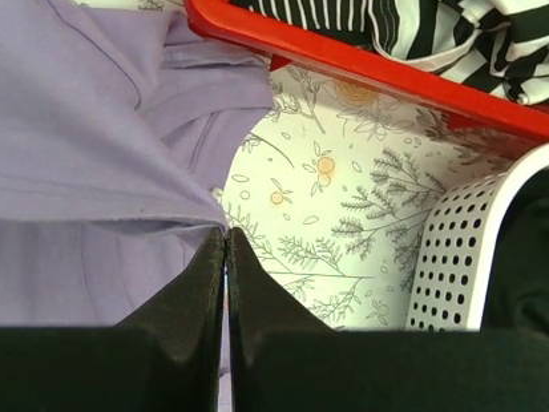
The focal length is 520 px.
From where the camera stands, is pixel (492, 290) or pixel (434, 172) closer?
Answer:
pixel (492, 290)
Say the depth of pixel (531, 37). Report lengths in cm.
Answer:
33.7 cm
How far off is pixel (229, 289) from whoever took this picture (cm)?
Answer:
10.4 cm
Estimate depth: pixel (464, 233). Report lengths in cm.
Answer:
33.5 cm
